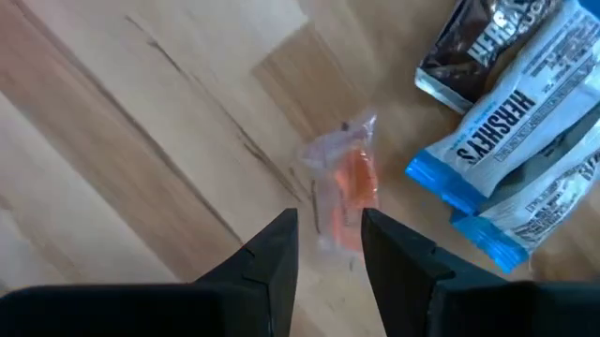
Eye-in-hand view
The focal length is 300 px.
How far does the camera sit from the point at column 56, row 37, in cm?
Answer: 13.1cm.
depth from camera for the point at column 70, row 164
Answer in cm.
Answer: 14.8cm.
How far does the camera sit from the point at column 257, row 60, in cm?
Answer: 12.7cm.
In this image, is the point at column 435, row 50 over 18cm away from the camera?
Answer: Nope.
Could you work out the distance between the point at column 180, row 88 and the point at column 344, row 143, in cm?
Answer: 7.6cm.
